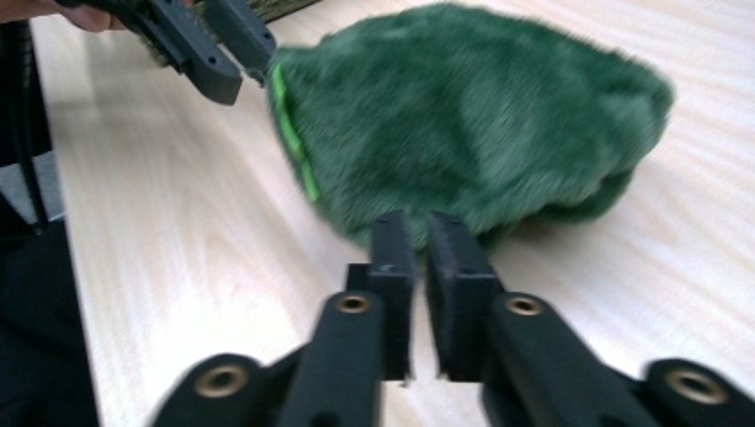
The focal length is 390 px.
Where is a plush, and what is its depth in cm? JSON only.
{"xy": [454, 111], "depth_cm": 15.0}
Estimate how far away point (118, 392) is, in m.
0.164
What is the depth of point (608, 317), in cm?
15.3
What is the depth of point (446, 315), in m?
0.077
